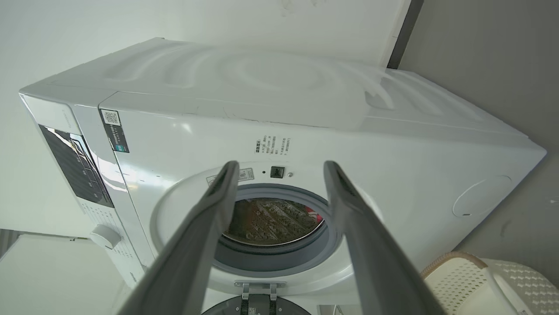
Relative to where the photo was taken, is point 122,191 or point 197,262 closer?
point 197,262

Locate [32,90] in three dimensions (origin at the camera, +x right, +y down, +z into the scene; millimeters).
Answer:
(-331, -87, 278)

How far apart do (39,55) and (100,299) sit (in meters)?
1.077

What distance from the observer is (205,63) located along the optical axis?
1.611 feet

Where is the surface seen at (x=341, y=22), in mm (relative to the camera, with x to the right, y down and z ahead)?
(226, -465, 758)

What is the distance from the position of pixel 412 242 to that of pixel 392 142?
296 millimetres

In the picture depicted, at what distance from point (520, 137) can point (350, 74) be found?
0.386 meters

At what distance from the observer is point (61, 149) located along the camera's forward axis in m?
0.320

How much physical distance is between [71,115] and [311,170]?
349 millimetres

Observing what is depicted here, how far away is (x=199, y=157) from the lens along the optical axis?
318 mm

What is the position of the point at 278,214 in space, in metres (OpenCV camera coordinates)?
(0.006, 0.236, 0.853)

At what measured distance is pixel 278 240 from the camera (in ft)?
2.199

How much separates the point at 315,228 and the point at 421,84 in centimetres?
51.1

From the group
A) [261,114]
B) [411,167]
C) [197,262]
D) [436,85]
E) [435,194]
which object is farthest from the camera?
[436,85]

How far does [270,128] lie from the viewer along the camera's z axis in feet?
0.964

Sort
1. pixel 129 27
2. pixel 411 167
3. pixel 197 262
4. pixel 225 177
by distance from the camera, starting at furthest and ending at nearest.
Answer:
pixel 129 27, pixel 411 167, pixel 225 177, pixel 197 262

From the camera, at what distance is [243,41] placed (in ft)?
2.564

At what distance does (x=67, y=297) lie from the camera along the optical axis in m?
0.955

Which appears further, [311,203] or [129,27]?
[129,27]

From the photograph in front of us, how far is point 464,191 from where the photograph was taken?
1.270ft

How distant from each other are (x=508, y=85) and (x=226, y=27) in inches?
31.53

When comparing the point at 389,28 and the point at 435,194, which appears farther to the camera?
the point at 389,28

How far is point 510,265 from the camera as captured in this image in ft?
1.119
